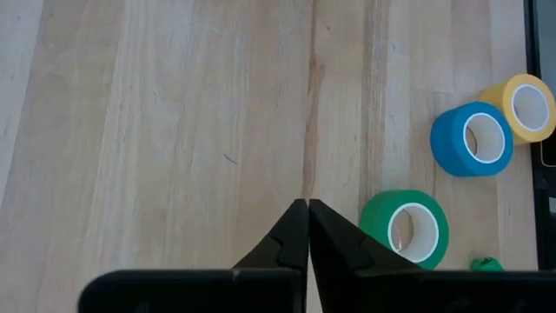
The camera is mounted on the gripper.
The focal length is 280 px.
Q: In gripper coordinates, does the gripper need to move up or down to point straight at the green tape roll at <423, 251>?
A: Shift down.
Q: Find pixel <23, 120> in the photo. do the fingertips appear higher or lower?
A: The fingertips are lower in the photo.
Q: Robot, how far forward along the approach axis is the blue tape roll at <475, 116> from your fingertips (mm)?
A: 135 millimetres forward.
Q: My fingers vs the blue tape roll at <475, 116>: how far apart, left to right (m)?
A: My estimate is 0.152 metres right.
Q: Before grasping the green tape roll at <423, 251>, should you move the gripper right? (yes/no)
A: yes
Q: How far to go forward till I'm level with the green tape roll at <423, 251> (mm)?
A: 77 millimetres ahead.
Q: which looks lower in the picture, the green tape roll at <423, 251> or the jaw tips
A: In the picture, the green tape roll at <423, 251> appears lower than the jaw tips.
